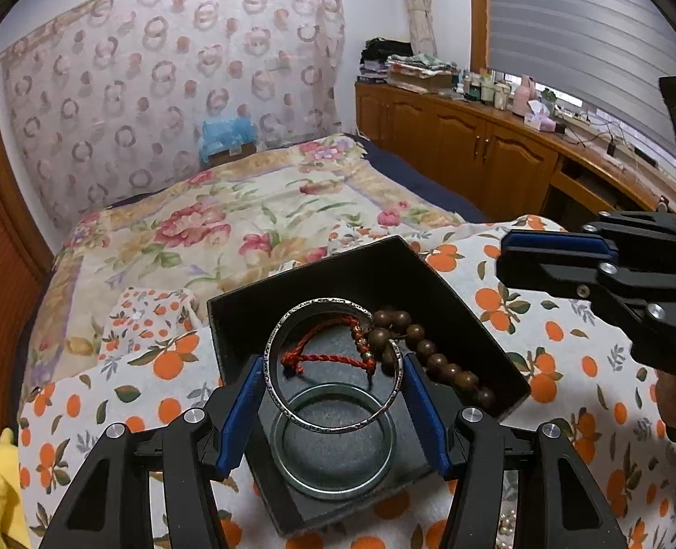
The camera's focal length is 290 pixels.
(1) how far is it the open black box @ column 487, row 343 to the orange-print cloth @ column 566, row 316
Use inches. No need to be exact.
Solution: That's roughly 6 inches.
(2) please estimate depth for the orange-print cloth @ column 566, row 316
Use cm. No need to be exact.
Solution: Somewhere near 20 centimeters.
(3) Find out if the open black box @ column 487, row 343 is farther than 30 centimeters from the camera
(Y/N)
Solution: N
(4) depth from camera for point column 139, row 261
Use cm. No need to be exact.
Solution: Approximately 72 centimeters.
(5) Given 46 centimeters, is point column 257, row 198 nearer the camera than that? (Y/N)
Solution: N
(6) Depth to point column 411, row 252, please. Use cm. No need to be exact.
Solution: It's about 17 centimeters away.
